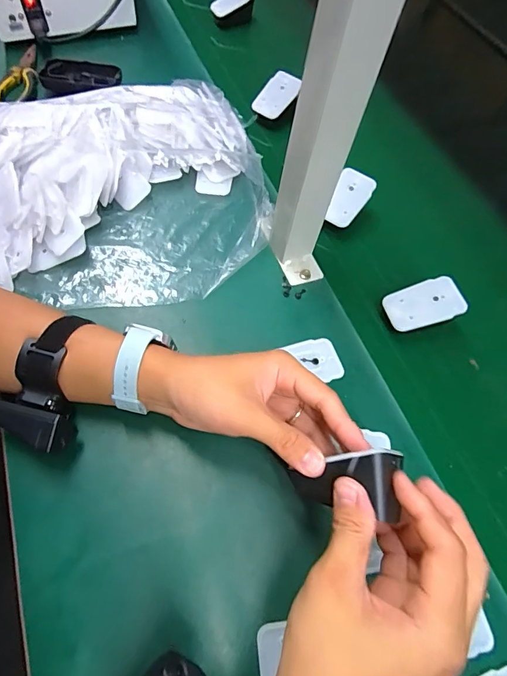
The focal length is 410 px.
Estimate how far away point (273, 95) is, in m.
0.555
